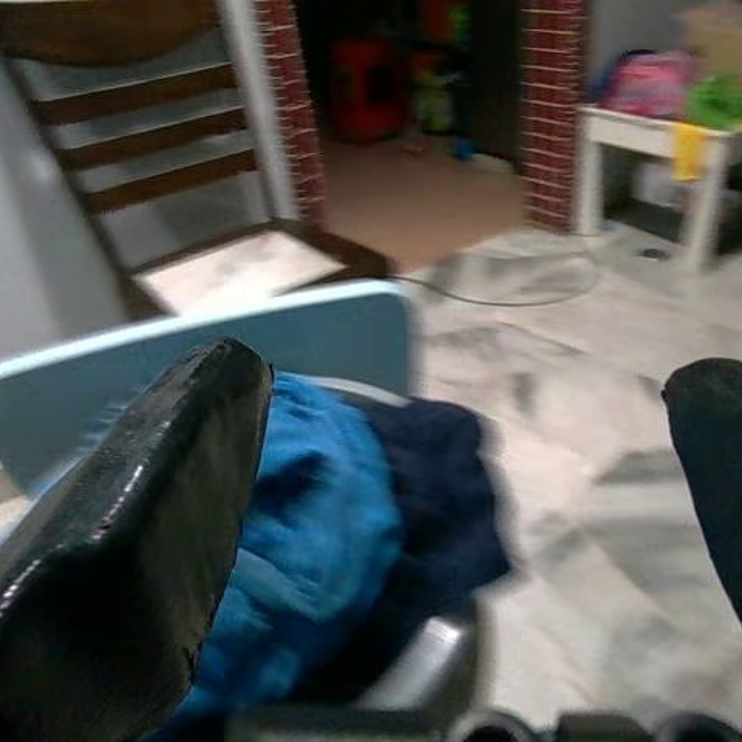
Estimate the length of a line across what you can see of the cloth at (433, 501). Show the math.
True span ≈ 16.5 cm
Edges: (398, 655), (456, 405)
Span in the image = √((456 - 398)² + (655 - 405)²) = 257 px
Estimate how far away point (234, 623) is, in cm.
31.4
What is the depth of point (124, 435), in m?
0.068
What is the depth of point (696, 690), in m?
0.846
